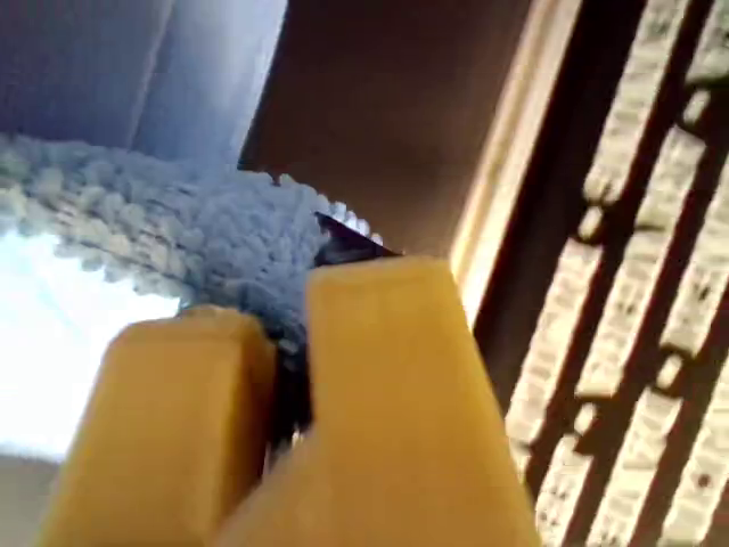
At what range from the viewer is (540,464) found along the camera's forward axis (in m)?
0.48

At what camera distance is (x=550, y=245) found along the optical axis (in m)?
0.48

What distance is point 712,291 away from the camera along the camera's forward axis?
431mm

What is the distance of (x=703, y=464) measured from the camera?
0.42 m

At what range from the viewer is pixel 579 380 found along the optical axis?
1.533 feet

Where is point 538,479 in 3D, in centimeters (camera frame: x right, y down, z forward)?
(13.2, 14.7, 47.7)

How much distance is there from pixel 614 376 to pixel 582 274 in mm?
83

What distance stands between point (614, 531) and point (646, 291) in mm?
185

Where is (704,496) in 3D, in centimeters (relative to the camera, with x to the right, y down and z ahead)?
(23.8, 14.4, 42.3)

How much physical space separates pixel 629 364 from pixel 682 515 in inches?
4.51

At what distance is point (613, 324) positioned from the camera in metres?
0.46

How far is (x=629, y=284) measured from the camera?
18.10 inches

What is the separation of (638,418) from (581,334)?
0.07 meters

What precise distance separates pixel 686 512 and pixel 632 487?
3.9 centimetres

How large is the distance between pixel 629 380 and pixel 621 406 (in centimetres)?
2.1

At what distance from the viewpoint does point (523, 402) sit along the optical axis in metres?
0.48

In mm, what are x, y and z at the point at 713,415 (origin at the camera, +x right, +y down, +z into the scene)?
(244, 85, 422)

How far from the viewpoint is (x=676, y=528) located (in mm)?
429
